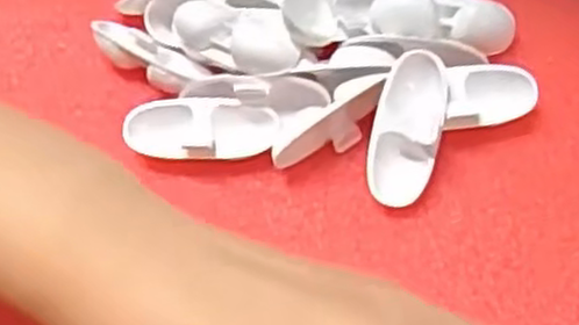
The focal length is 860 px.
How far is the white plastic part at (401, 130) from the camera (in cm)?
32.6
